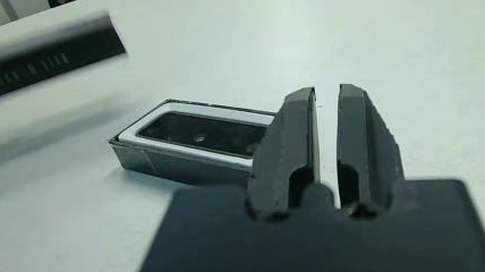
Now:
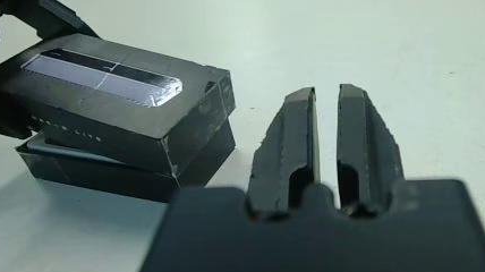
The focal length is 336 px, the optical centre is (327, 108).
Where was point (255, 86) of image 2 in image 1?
[321, 83]
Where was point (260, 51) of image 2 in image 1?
[322, 47]
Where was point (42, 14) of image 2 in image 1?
moved
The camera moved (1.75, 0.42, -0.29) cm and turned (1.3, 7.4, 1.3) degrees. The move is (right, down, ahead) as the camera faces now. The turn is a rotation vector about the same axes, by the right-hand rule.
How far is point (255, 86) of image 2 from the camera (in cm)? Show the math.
In image 1: (321, 83)
Lens distortion: small
Without the rotation = (321, 83) rotated by (-1.3, -7.4, -1.3) degrees = (277, 91)
Disparity in x = 277 − 255 = 22 px
Pixels from centre = 277 − 327 = -50 px
Depth = (focal length × move right − pixels from centre × move ahead) / disparity = (336 × 1.75 − (-50) × (-0.29)) / 22 = (588 − 14.5) / 22 = 573.5 / 22 = 26.1 cm
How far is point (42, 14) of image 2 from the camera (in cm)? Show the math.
In image 1: it moved, so can't triangulate
Depth by eye ≈ 18.8 cm
